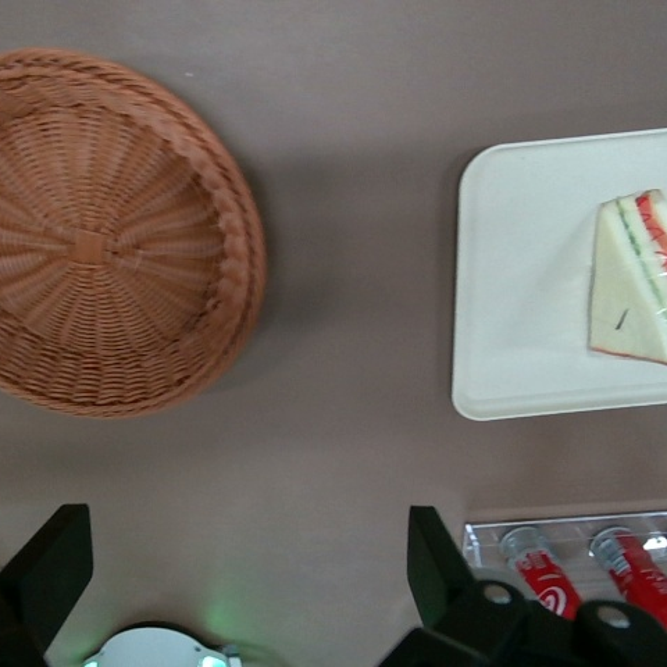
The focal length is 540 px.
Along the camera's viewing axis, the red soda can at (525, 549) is 0.590 m out.
